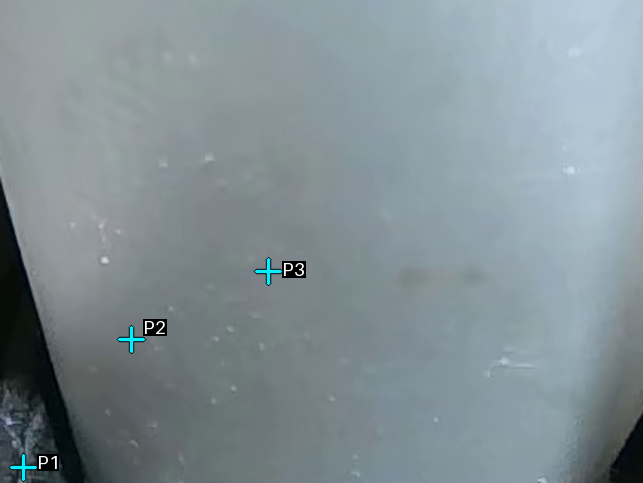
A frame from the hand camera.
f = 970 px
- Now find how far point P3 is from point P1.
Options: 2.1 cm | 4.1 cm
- 4.1 cm
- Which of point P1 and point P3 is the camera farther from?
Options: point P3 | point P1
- point P1
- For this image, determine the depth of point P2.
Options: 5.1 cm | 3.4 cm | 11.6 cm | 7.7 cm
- 7.7 cm
